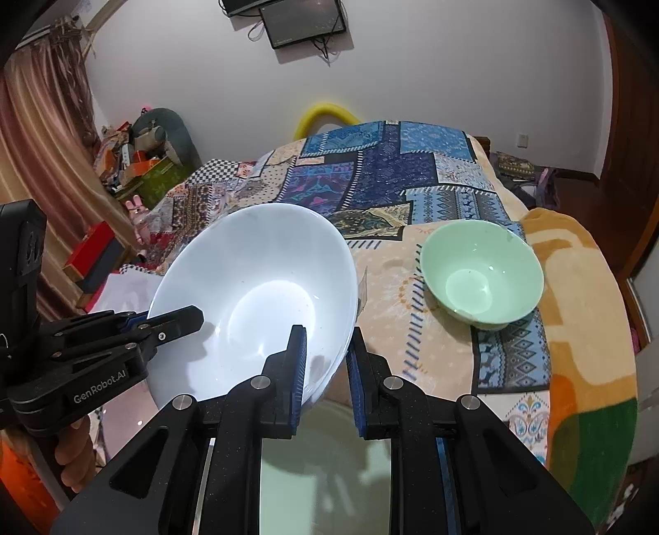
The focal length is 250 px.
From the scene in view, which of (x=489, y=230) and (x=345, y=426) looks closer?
(x=345, y=426)

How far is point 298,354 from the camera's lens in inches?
3.81

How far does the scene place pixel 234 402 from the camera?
68 millimetres

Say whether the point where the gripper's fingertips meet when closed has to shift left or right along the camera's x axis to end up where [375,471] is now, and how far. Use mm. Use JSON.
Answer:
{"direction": "right", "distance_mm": 41}

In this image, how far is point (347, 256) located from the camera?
120 millimetres

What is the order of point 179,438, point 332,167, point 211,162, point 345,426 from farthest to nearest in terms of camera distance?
point 211,162, point 332,167, point 345,426, point 179,438

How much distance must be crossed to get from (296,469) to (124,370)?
169 mm

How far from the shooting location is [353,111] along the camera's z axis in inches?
48.62

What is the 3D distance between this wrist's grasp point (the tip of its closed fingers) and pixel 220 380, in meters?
0.080

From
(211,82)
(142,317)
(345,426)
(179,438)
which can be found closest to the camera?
(179,438)

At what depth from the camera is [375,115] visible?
123.6cm

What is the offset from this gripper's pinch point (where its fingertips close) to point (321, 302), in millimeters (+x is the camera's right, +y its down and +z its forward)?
(-2, -19, 26)

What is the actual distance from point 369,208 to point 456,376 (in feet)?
1.238

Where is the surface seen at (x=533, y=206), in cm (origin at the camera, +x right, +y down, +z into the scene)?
(112.8, -36.2, 98.0)

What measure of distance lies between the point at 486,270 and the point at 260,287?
0.264 m

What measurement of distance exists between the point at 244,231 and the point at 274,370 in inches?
4.53

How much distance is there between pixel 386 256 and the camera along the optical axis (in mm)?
316

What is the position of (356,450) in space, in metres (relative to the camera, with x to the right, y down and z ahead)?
(0.027, 0.144, 0.170)

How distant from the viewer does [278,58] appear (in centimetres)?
101.3

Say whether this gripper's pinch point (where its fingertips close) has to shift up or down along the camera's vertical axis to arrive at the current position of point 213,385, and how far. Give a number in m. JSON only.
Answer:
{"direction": "down", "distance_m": 0.037}

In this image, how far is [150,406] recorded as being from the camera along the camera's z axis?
0.248m

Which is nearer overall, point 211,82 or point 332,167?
point 332,167

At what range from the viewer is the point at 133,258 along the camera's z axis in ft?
2.999

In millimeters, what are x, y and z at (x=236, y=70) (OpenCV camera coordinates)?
(-497, -1179, 1067)

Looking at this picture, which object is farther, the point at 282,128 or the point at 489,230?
the point at 282,128

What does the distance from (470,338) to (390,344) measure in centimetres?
8.7

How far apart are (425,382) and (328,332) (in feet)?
0.412
